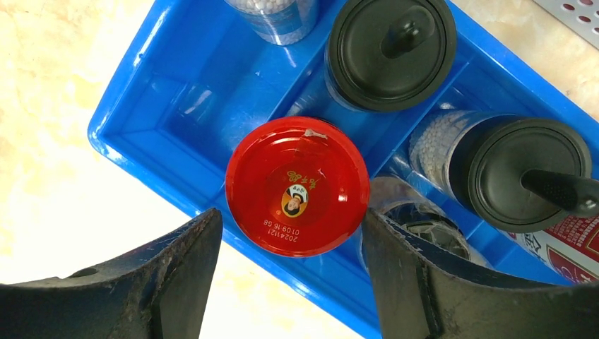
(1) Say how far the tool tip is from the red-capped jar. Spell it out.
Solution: Two centimetres
